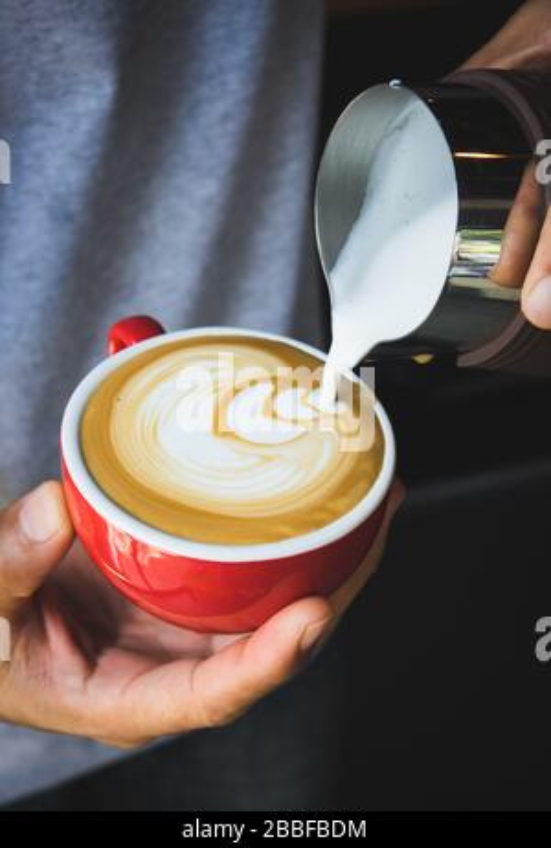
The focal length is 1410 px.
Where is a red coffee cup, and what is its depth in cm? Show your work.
Pixel: (193, 562)
Edge pixels: (61, 441), (329, 591)
Span in the image = √((329 - 61)² + (591 - 441)²) = 307 px
Physical span ≈ 9.6 cm
Depth = focal length · physical span / span in the image = 1410 · 9.6 / 307 = 44.1 cm
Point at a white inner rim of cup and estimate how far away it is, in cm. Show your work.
Pixel: (190, 544)
Edge pixels: (61, 430), (373, 511)
Span in the image = √((373 - 61)² + (511 - 430)²) = 322 px
Physical span ≈ 10.1 cm
Depth = focal length · physical span / span in the image = 1410 · 10.1 / 322 = 44.2 cm
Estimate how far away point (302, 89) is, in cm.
58.1
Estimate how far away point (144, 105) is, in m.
0.55
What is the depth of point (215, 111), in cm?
56.0
